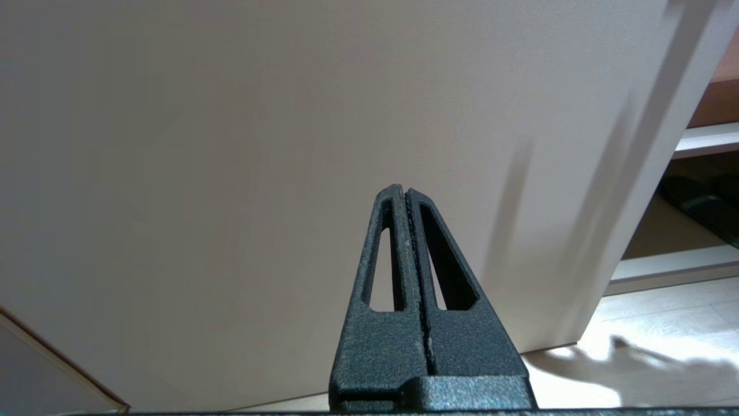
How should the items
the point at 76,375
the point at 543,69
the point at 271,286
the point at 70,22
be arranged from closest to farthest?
the point at 70,22
the point at 543,69
the point at 271,286
the point at 76,375

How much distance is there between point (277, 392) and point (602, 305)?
0.780 m

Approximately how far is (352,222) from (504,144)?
21.7 centimetres

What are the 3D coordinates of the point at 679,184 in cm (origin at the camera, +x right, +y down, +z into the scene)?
(88.0, -8.3, 104.7)

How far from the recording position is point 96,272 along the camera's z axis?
504 millimetres

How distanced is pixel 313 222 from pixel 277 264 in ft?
0.305

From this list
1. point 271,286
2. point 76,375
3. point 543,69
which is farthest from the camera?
point 76,375

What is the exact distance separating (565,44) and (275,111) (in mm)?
313

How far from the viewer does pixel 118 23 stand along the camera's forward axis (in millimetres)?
324

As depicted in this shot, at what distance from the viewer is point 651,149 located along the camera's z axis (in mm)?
501

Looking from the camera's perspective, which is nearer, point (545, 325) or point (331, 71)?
point (331, 71)

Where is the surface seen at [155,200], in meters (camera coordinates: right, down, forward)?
(-0.254, -0.015, 0.443)

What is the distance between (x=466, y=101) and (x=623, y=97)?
199 mm

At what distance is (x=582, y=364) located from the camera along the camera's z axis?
2.642 ft

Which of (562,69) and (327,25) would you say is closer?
(327,25)

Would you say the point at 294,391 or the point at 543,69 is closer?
the point at 543,69

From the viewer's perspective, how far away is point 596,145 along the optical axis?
483mm

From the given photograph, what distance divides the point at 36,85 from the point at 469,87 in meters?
0.426

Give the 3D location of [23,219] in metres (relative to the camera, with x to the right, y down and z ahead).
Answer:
(-0.408, 0.008, 0.439)

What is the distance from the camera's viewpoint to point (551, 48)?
15.41 inches

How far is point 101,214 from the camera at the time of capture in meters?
0.447

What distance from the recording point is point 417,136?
43.5 cm

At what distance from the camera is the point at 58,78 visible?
346mm
